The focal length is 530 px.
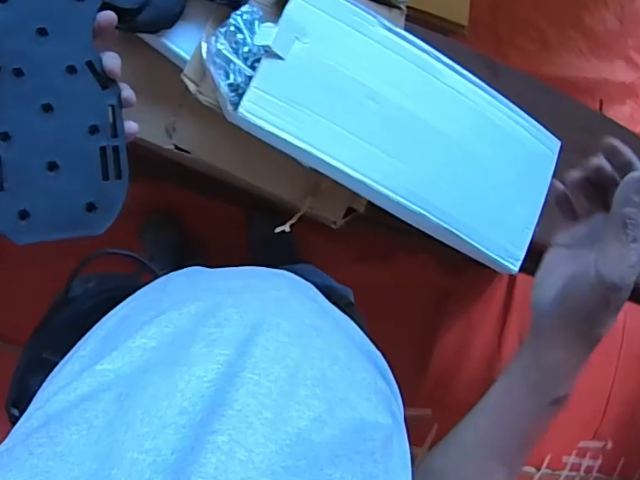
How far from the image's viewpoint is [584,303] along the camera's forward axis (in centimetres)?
34.3

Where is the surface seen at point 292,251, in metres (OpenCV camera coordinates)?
(-0.077, 0.030, 1.467)

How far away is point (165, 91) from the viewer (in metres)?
0.478

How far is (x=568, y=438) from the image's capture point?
1808 mm

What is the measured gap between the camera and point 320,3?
0.442 m

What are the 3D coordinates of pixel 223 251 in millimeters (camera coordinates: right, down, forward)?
(-267, 32, 1441)

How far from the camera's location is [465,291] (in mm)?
1606

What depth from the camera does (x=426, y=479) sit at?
443 mm

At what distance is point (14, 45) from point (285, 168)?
10.77 inches

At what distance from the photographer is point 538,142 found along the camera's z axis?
1.681 feet

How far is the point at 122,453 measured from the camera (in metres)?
0.245

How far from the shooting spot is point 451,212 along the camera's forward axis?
0.489m

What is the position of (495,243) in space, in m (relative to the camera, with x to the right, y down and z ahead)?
(0.176, 0.004, 0.504)
